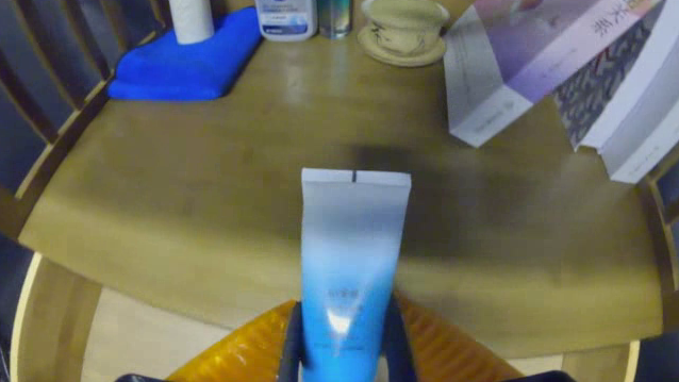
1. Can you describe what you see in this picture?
A gripper with orange fingers holds a blue and white tube over a wooden surface, with a blue cloth, some bottles, a small tan cup-like object and boxes towards the back.
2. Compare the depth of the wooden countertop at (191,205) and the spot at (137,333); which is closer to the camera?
That's the wooden countertop.
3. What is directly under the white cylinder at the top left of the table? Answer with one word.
Cloth
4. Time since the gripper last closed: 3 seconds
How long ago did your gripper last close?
3 seconds ago
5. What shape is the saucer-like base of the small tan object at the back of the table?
It is round.
